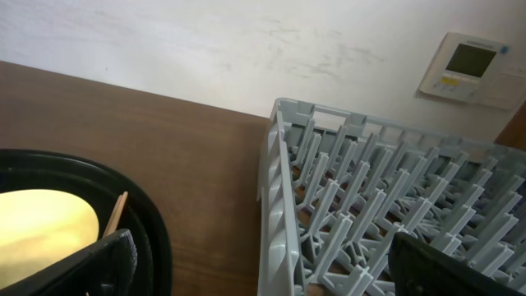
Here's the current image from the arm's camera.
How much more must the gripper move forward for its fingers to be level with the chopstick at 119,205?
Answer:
~167 mm
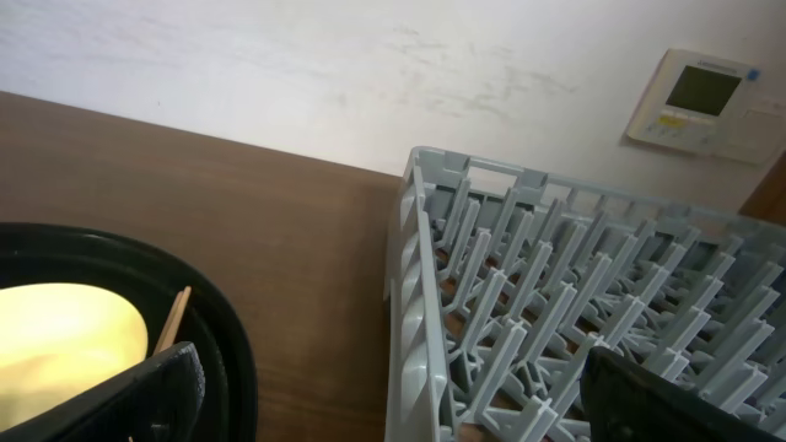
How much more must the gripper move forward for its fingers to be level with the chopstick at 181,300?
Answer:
~173 mm
